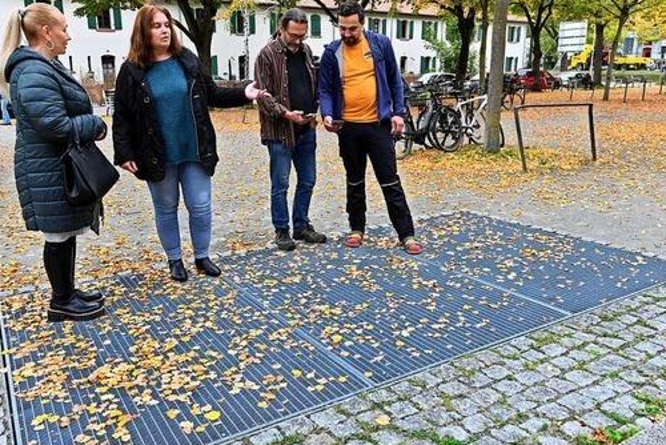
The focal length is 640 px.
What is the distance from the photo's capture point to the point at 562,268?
15.1 feet

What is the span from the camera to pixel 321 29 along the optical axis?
138ft

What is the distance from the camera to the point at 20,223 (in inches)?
251

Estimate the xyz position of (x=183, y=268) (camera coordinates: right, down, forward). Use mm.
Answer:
(-1040, 319, 4426)

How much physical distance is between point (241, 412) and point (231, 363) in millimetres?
467

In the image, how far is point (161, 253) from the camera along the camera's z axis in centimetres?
516

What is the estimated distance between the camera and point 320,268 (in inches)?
182

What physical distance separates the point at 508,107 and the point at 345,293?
18516 millimetres

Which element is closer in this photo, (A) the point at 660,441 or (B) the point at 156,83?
(A) the point at 660,441

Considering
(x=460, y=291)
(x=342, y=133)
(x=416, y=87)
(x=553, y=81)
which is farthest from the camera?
(x=553, y=81)

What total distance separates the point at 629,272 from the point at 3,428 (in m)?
3.94

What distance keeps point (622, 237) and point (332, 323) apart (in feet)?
10.1

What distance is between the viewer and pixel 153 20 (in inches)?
152

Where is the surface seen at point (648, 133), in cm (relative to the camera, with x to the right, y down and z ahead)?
(642, -181, 1332)

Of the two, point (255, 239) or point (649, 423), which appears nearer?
point (649, 423)

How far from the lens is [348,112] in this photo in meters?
4.99

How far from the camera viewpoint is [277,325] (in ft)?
11.9

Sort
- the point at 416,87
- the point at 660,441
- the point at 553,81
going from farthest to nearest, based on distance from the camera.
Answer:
the point at 553,81 → the point at 416,87 → the point at 660,441

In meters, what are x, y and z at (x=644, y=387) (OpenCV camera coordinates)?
(1.41, 0.74, 2.95)

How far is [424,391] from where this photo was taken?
2.91 meters

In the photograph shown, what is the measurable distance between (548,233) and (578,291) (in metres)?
1.44

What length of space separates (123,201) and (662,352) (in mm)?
5906

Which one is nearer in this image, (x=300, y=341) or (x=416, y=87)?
(x=300, y=341)
